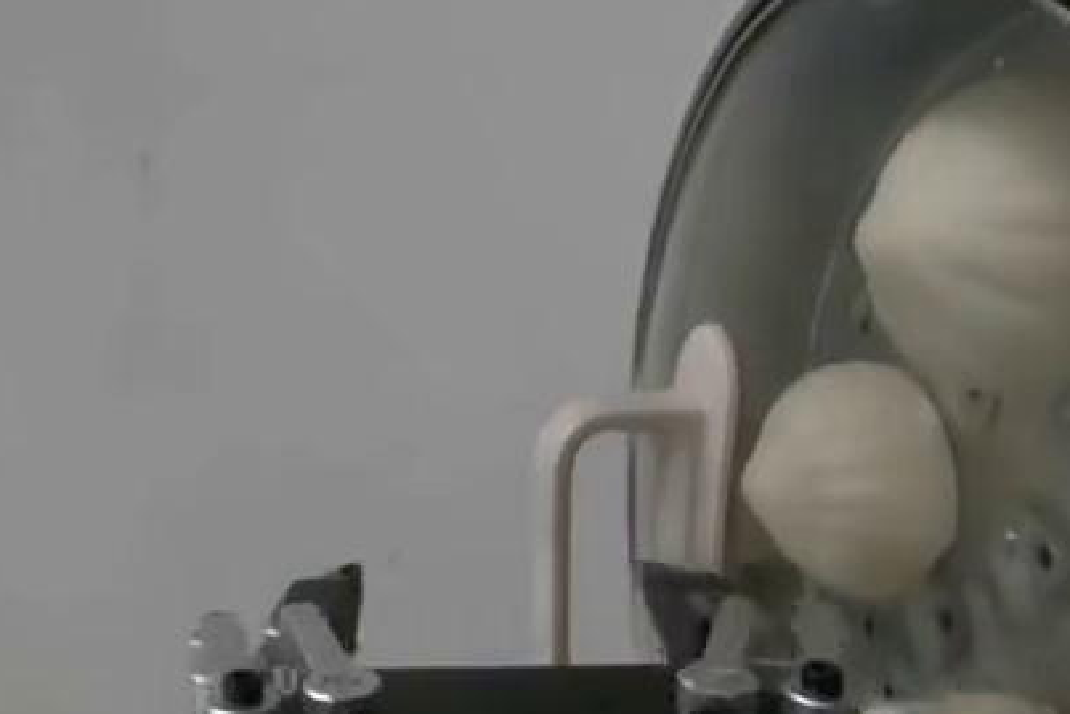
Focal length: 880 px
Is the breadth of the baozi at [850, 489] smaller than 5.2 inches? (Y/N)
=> Y.
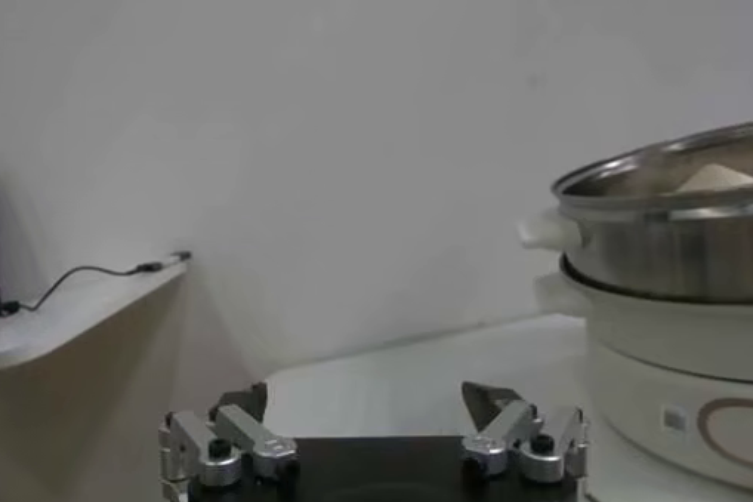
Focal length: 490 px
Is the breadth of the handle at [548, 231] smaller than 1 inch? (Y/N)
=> N.
